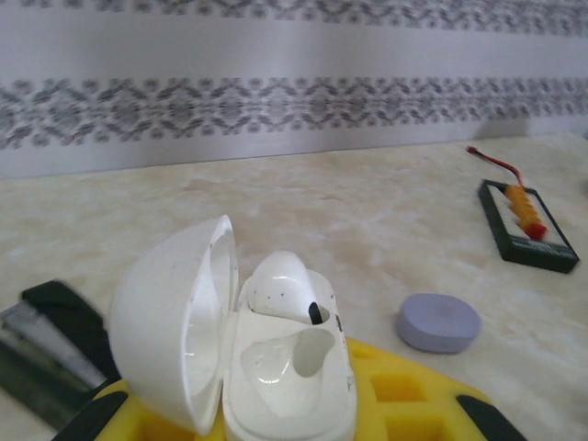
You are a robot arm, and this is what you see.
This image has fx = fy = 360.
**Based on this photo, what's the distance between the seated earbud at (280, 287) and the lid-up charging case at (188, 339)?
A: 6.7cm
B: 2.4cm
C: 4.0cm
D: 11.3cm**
B

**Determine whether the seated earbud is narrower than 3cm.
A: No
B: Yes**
B

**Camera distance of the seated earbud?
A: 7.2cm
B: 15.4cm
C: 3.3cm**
A

